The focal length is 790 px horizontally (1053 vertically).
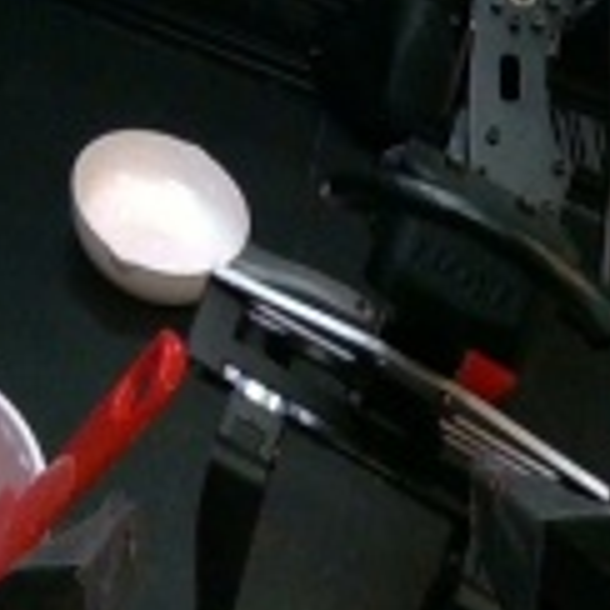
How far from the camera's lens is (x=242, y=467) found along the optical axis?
0.219 m

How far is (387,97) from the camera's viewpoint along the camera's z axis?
26.72 inches

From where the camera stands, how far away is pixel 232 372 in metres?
0.226

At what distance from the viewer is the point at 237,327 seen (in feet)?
0.758

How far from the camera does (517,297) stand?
204 mm
